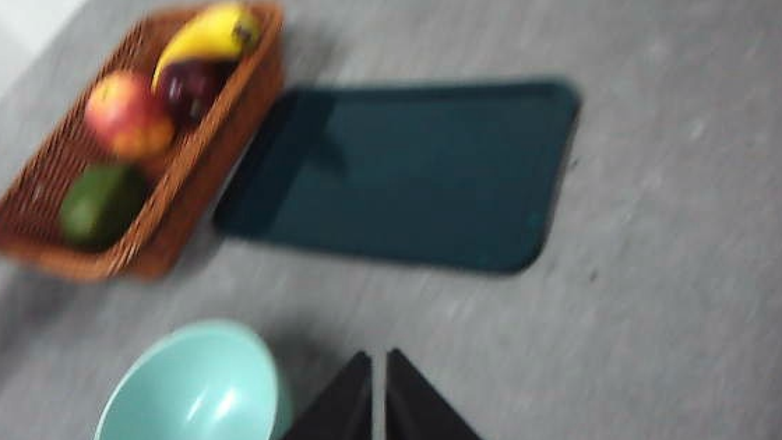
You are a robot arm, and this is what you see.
What's the move from fingertips to the pale teal bowl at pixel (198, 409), per gripper axis? (in centimeters) No need to be exact. Return JSON. Positive means right and up and forward. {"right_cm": -11, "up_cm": -19, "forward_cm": 23}
Is the gap between the fingertips and the green avocado smaller than 20 centimetres? Return JSON. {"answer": false}
